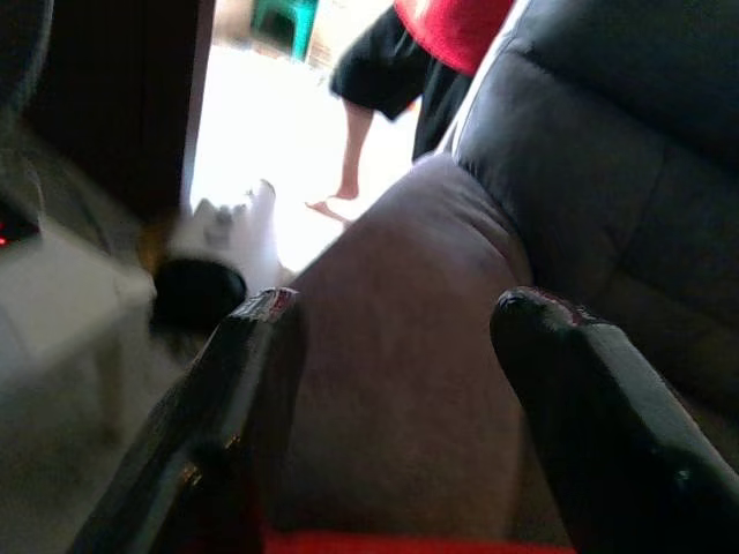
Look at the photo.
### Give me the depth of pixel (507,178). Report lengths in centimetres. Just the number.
68.7

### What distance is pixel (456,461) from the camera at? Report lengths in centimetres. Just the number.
34.5

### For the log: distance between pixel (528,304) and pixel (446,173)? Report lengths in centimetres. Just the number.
61.3

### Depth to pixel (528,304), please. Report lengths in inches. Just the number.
3.8

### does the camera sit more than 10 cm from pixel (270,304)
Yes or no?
no

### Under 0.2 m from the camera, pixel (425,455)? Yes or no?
no

